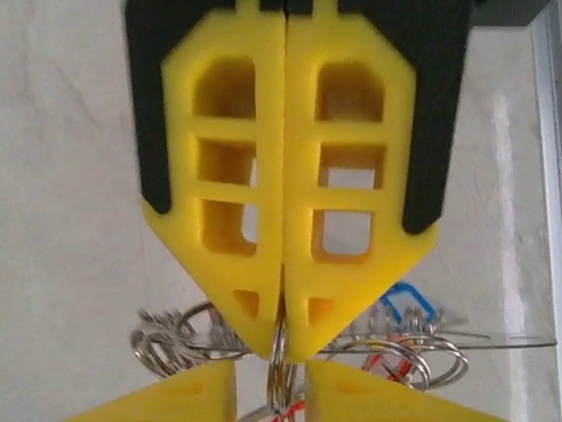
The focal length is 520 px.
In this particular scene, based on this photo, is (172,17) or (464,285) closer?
(172,17)

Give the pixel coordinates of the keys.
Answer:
[279, 383]

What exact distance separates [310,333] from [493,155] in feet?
0.917

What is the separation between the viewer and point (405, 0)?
70 mm

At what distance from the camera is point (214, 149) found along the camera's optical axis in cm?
8.6

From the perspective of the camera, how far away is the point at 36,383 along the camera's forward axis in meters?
0.329

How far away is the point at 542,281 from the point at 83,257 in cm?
29.1

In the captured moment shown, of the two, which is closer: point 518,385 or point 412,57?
point 412,57

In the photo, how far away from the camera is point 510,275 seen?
31.6cm

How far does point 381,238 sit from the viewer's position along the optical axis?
0.082 metres

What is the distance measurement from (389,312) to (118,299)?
172mm

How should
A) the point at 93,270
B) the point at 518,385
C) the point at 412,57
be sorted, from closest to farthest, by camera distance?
the point at 412,57
the point at 518,385
the point at 93,270

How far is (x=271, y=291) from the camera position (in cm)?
8.8

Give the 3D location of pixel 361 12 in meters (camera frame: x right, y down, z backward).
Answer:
(0.011, -0.028, -0.071)

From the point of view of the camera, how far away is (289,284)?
0.087 metres

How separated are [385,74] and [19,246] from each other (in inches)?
13.38

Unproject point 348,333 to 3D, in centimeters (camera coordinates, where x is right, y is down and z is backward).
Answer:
(4.1, 7.3, -31.4)

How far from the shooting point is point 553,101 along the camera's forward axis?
0.334m
